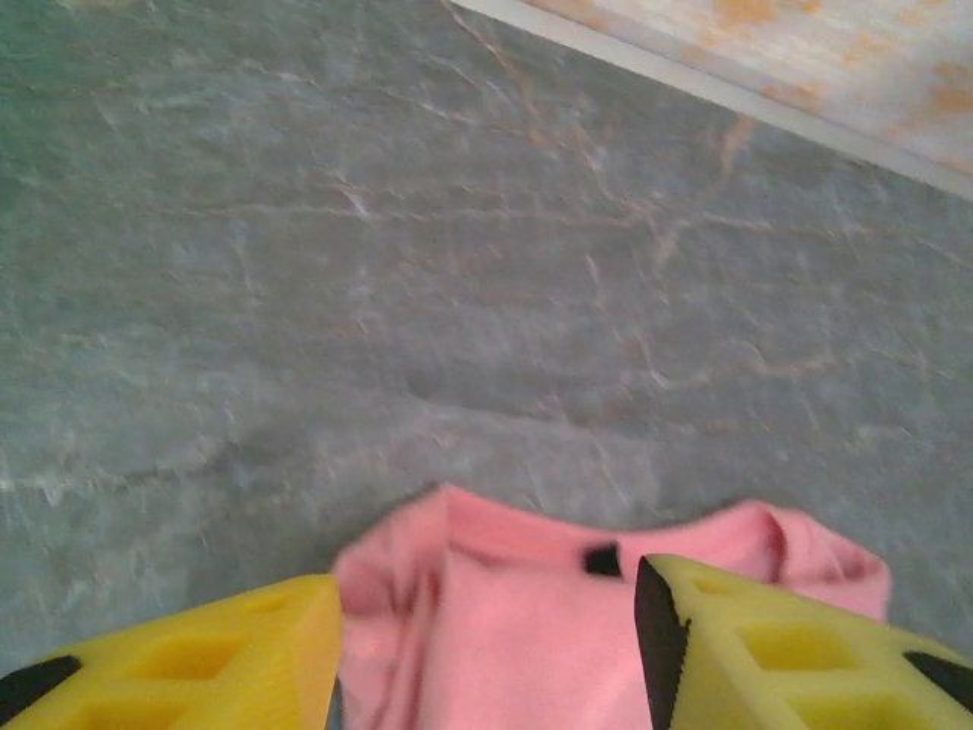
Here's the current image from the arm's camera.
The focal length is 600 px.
The distance separating the pink collar at (517, 537) from the fingertips is 14 centimetres.
